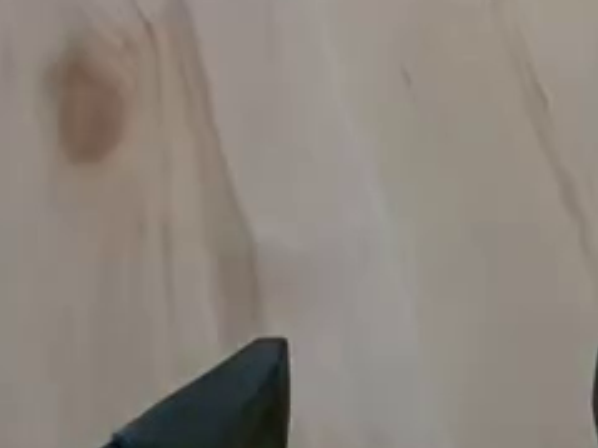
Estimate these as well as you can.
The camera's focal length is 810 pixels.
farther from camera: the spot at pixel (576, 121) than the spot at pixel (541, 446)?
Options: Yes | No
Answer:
Yes
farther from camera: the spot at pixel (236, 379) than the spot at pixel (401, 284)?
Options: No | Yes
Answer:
No
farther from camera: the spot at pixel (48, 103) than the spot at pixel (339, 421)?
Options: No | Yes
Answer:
Yes
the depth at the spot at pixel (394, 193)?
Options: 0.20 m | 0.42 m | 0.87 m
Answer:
0.20 m
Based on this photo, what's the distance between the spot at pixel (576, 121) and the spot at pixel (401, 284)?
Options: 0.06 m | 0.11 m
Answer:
0.06 m
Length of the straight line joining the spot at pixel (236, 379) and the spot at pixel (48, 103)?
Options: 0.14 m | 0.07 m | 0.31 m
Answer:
0.14 m
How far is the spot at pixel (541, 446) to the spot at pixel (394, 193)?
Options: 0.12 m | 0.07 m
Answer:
0.07 m
